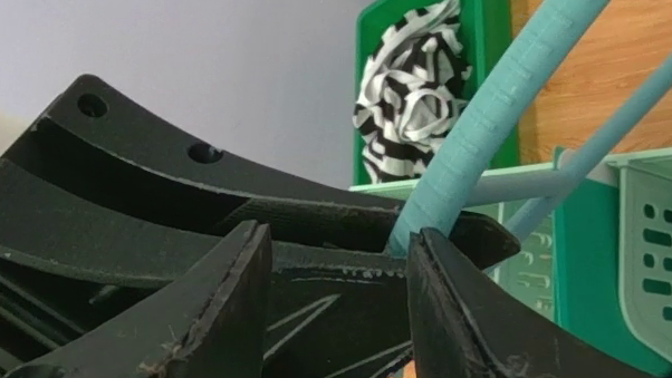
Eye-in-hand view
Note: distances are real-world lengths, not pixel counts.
Please determine how far apart the point at (220, 174) and the point at (63, 279) are. Roughly is fine.

Approximately 4 centimeters

What is the depth value of the point at (63, 279)? Roughly is fine.

Approximately 17 centimeters

At what distance from the camera does the point at (64, 133) appear? Roughly is fine.

Approximately 18 centimeters

Depth estimate for the point at (8, 315), please. Roughly is fine.

Approximately 18 centimeters

The point at (76, 248) — depth? Roughly is fine.

Approximately 16 centimeters

